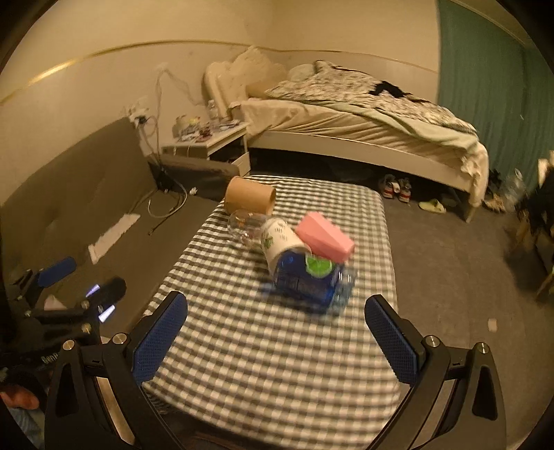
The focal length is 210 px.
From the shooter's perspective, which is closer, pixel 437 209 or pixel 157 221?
pixel 157 221

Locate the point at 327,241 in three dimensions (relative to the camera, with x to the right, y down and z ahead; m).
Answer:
(0.080, 0.015, 0.334)

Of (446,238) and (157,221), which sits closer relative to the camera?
(157,221)

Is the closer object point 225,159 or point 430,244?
point 430,244

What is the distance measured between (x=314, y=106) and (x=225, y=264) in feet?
4.275

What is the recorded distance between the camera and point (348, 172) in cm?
159.9

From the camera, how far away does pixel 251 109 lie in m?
1.372

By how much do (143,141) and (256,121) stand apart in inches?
31.92

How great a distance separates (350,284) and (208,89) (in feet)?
5.257

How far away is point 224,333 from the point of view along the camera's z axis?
275 mm

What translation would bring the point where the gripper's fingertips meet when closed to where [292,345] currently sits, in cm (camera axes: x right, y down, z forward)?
(2.0, 11.7, 13.0)

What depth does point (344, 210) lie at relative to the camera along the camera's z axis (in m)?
0.472

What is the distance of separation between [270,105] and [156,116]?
787mm

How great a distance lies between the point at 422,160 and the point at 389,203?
1.320ft

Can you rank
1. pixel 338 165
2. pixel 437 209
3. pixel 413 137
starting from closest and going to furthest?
pixel 413 137
pixel 437 209
pixel 338 165

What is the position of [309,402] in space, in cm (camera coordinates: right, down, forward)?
(3.9, 20.8, 19.8)

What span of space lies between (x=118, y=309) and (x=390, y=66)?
3.200 m

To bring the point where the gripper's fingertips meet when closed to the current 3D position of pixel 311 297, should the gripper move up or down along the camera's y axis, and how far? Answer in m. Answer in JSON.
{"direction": "down", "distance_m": 0.052}

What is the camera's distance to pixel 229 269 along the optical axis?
361 millimetres

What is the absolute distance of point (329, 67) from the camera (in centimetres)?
147.6

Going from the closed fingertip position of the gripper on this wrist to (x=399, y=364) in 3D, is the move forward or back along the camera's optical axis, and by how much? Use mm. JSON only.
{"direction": "back", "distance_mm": 62}

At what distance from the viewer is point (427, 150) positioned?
105.1 centimetres

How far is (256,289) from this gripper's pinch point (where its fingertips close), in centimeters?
21.1

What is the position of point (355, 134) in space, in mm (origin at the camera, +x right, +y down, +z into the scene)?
(508, -629, 1212)

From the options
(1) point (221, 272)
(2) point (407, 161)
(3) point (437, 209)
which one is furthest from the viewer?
(3) point (437, 209)

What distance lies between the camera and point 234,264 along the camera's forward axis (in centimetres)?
37.0

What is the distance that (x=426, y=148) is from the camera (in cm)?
104.4
